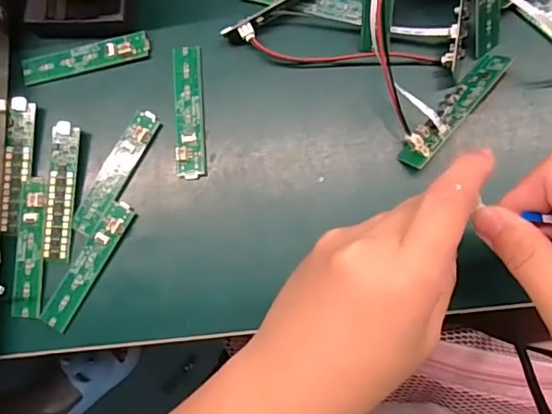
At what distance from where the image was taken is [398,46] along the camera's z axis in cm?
31.8

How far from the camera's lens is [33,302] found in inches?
12.89

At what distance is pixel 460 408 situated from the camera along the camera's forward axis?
33.9cm

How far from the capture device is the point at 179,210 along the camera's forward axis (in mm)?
328

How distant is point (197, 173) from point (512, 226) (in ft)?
0.612

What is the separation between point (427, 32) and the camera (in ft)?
1.010

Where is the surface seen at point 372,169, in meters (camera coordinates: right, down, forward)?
(0.058, -0.022, 0.317)

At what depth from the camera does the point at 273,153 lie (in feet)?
1.063

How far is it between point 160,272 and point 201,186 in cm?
5.8

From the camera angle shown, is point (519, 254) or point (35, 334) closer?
point (519, 254)

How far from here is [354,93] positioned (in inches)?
12.69

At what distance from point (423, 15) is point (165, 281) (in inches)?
8.94

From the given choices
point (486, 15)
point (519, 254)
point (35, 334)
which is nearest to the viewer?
point (519, 254)

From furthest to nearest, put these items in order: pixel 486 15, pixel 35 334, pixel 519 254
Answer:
pixel 35 334, pixel 486 15, pixel 519 254

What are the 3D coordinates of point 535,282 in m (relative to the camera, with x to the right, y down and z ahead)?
(0.099, 0.029, 0.198)

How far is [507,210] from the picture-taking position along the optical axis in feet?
0.704

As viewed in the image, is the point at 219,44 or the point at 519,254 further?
the point at 219,44

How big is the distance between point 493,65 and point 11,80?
0.973 feet

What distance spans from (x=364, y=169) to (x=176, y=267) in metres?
0.129

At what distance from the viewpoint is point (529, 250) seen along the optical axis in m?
0.202

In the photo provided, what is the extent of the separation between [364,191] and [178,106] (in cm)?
12.6

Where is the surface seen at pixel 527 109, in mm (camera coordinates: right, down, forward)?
(147, -57, 302)
